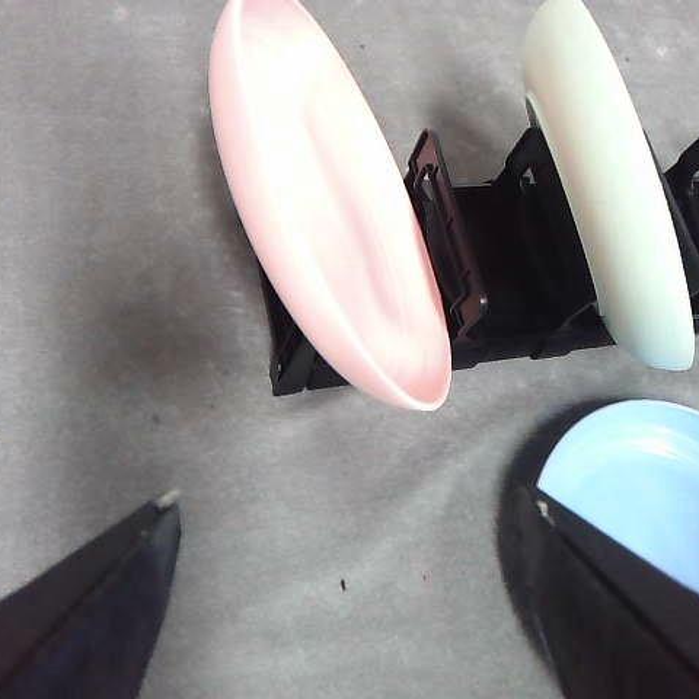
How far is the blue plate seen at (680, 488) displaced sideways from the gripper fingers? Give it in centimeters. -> 19.3 cm to the right.
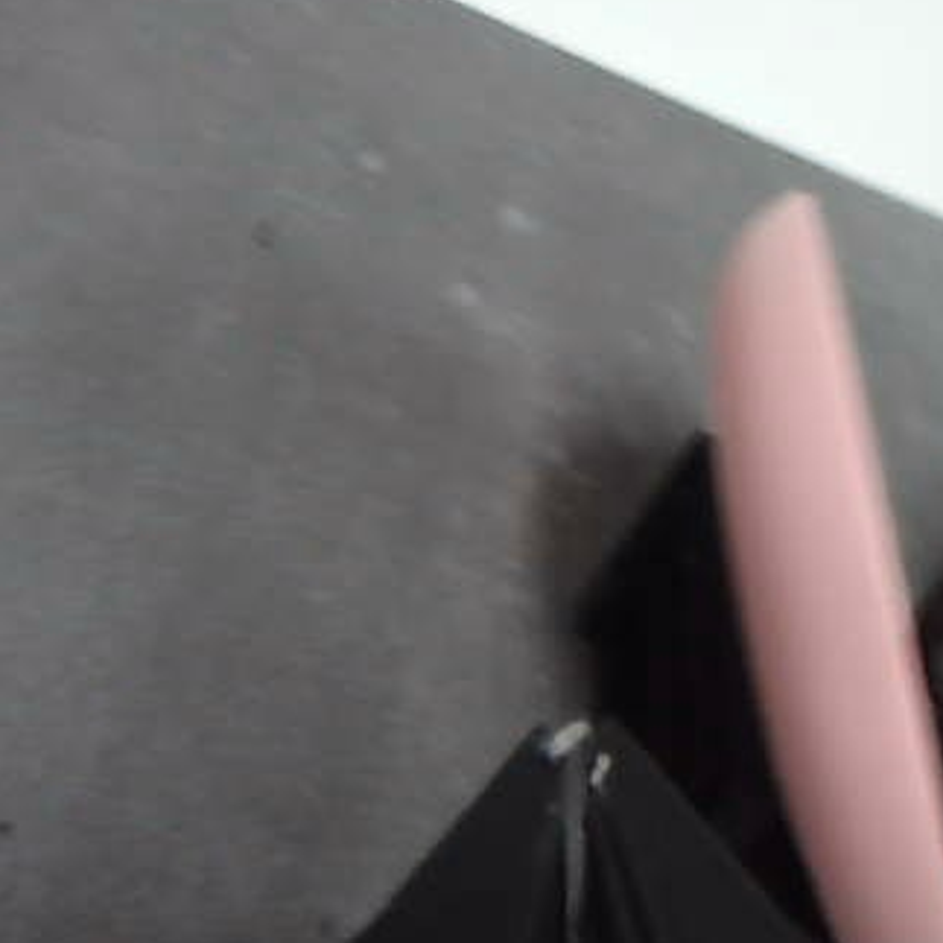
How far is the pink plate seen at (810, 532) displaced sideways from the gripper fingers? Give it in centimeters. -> 4.1 cm to the right.
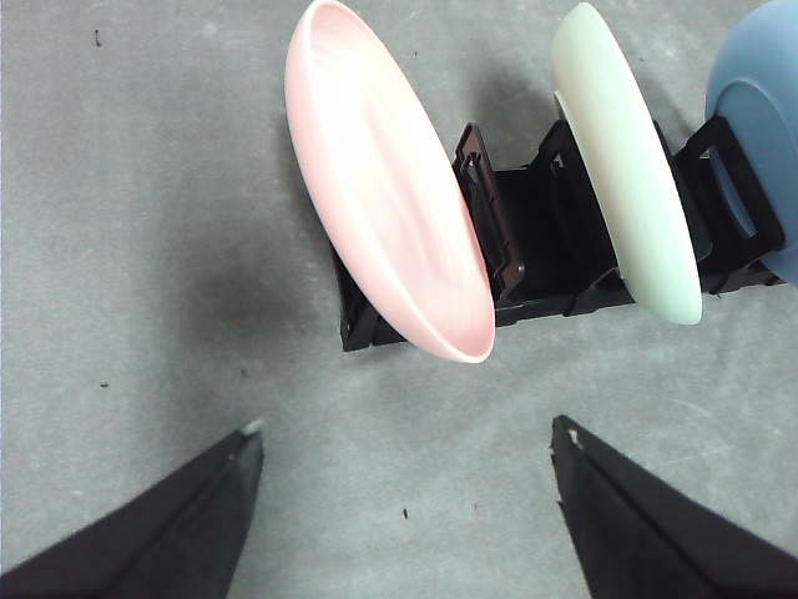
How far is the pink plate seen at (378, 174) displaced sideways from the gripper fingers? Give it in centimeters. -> 1.9 cm to the left.
